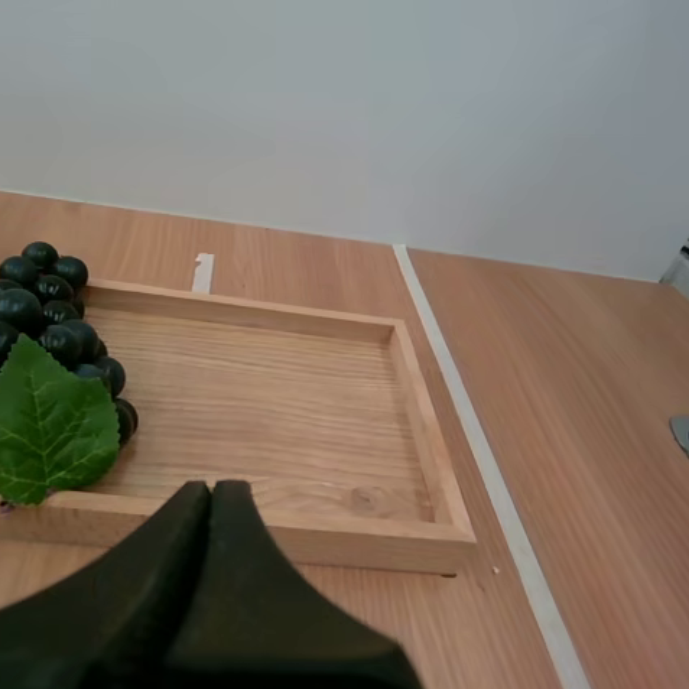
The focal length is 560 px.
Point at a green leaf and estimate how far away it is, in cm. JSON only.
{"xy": [42, 426], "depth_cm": 20.9}
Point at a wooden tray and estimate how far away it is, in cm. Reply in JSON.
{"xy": [302, 403], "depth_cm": 30.4}
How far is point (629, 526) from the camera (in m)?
0.285
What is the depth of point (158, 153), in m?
0.441
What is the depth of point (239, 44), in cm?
39.2
